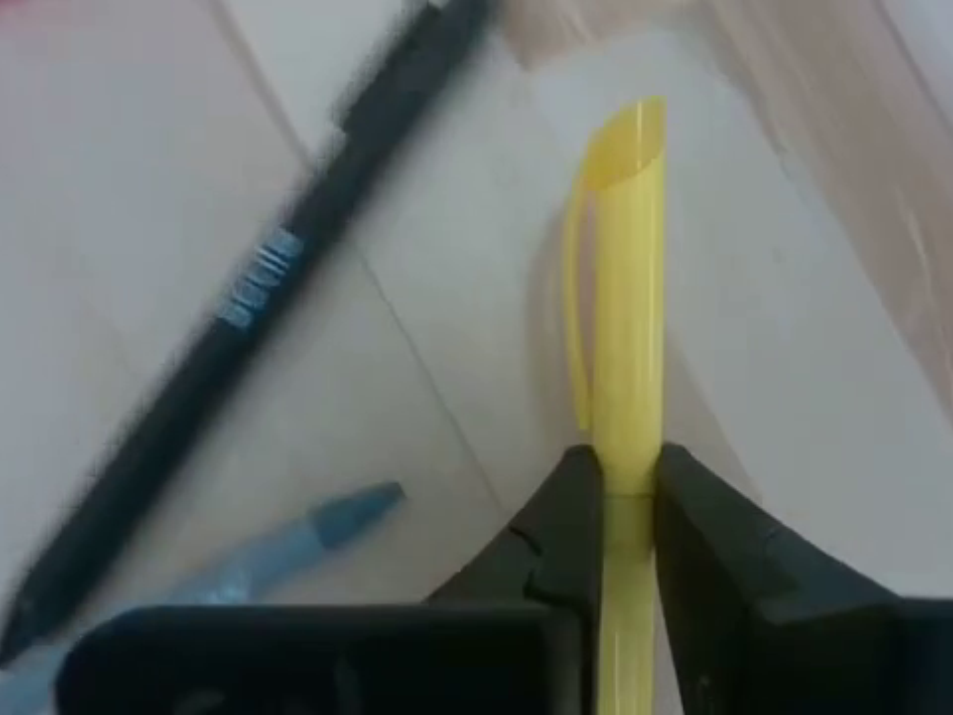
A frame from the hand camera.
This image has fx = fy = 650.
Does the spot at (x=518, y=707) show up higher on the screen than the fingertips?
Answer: No.
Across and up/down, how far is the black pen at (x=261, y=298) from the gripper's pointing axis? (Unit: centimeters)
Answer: Shift 6 centimeters to the left and 3 centimeters up.
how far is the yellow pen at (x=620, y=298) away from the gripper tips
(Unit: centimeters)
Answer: 3 centimeters in a straight line.
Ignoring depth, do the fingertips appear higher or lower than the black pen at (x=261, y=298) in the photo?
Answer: The fingertips are lower in the photo.
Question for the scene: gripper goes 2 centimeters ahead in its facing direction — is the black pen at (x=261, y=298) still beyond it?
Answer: No
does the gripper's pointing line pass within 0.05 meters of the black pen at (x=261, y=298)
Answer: No
